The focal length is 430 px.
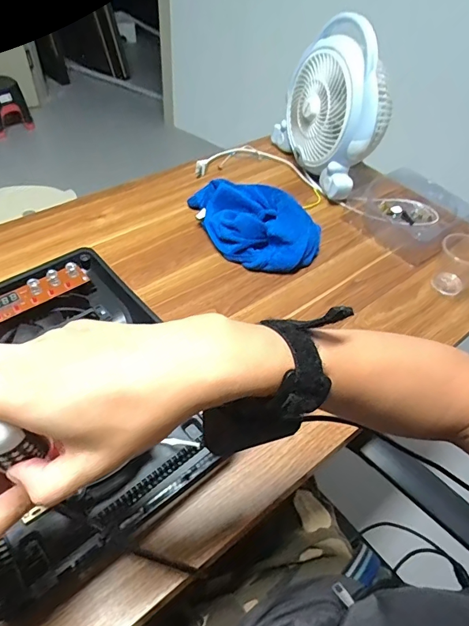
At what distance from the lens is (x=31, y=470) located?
22.7cm

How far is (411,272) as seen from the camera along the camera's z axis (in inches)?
27.75

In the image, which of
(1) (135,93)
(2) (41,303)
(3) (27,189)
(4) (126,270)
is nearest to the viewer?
(2) (41,303)

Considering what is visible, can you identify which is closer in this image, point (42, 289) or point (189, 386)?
point (189, 386)

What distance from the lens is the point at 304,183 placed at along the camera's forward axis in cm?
86.0

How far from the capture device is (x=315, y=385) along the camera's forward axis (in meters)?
0.252

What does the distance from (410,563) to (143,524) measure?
49.8 centimetres

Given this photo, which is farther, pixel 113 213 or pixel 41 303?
pixel 113 213

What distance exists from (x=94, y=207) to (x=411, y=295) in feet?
1.772

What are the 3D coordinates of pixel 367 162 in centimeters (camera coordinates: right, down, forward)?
(29.4, -33.1, 94.6)

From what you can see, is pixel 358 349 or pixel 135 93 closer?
pixel 358 349

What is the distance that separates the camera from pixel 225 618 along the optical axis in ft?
1.582

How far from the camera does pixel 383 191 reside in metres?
0.922

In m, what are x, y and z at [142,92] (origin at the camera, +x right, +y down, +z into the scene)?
(-0.552, -1.329, 2.595)

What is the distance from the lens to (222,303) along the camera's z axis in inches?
23.93

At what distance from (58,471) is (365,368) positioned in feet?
0.628

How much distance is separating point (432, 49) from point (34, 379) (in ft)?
3.880

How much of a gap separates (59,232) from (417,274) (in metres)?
0.583

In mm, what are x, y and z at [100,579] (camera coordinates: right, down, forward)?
(-120, 237, 380)

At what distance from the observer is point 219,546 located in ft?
1.339

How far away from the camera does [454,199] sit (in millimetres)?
779

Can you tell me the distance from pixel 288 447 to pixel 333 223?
1.514 feet

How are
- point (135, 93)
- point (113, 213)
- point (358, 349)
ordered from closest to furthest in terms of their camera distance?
point (358, 349) → point (113, 213) → point (135, 93)
